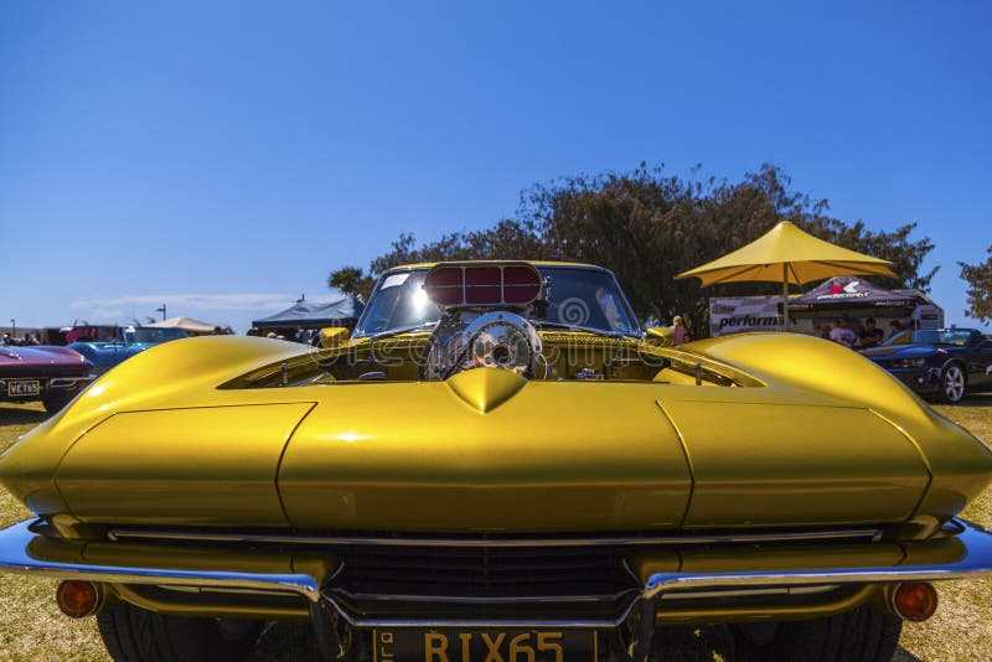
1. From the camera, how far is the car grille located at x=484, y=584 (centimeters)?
132.1 cm
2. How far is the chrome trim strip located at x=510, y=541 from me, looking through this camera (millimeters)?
1280 mm
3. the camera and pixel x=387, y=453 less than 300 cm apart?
yes
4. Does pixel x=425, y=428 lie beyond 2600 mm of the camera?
no
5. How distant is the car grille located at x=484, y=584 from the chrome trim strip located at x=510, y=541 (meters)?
0.101 m
